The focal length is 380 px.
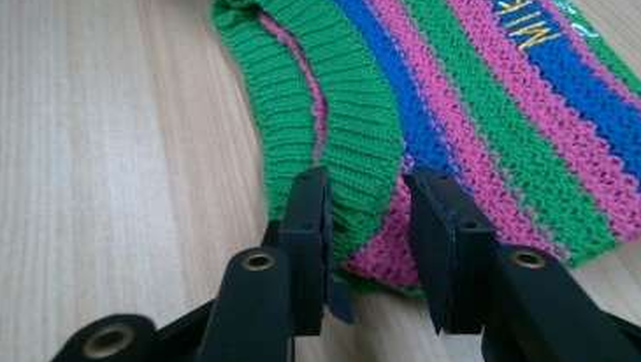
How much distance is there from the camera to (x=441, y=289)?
73 mm

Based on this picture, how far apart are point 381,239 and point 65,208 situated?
94mm

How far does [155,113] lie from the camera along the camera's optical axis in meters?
0.135

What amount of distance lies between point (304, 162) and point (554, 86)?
83 mm

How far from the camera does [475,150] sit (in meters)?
0.110

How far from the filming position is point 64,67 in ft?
0.464

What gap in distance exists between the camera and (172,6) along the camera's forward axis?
159 mm

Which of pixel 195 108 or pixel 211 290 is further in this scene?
pixel 195 108

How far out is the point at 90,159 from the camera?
125 millimetres

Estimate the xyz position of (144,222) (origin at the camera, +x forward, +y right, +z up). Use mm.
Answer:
(117, -52, -12)

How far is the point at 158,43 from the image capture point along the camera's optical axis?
0.490ft

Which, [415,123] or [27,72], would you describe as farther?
[27,72]

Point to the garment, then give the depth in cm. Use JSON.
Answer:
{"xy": [511, 111], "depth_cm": 11.7}

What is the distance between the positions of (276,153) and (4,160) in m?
0.087

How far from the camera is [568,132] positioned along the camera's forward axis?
0.108m

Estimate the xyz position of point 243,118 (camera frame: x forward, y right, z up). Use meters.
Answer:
(0.133, -0.026, 0.022)

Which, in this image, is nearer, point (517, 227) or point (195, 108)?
point (517, 227)

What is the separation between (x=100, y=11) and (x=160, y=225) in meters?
0.099

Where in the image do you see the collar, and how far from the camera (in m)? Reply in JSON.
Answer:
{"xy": [338, 127], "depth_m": 0.108}
